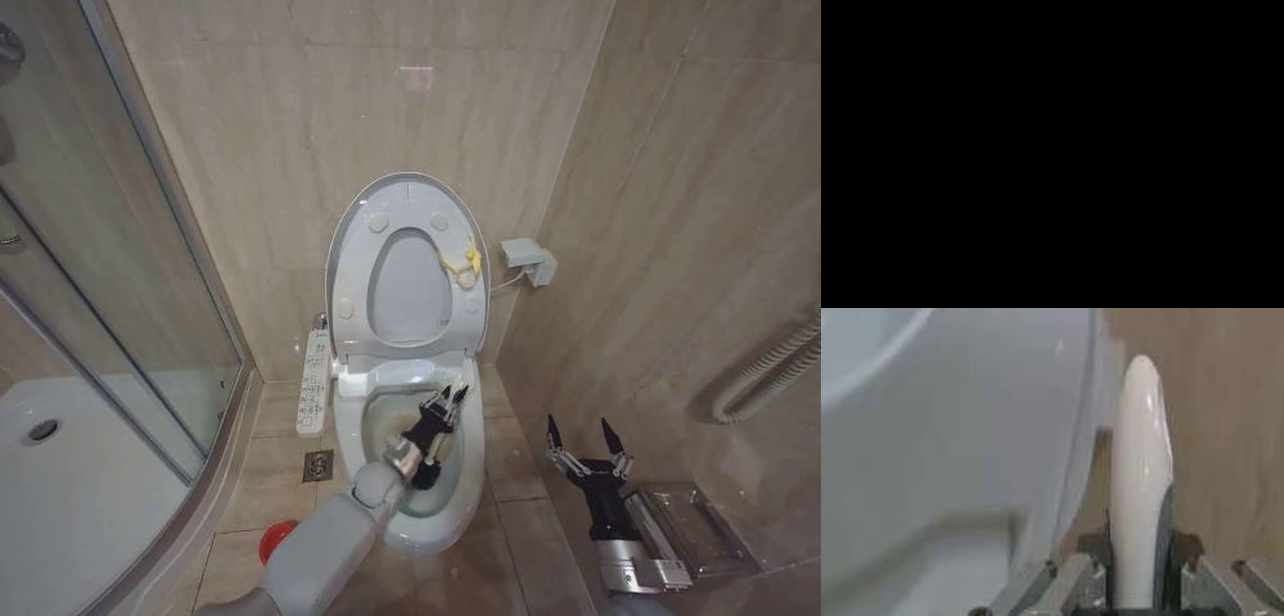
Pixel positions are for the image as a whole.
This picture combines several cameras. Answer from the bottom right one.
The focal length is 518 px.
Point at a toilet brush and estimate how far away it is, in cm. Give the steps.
Pixel: (1142, 474)
Opposite edges: (1110, 481), (1173, 483)
Apparent size = √((1173 - 1110)² + (483 - 481)²) = 63 px
True size ≈ 2.3 cm
Distance from the camera = focal length × true size / apparent size = 518 × 2.3 / 63 = 18.9 cm
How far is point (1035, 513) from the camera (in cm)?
29.5
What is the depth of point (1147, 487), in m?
0.188
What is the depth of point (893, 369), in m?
0.226
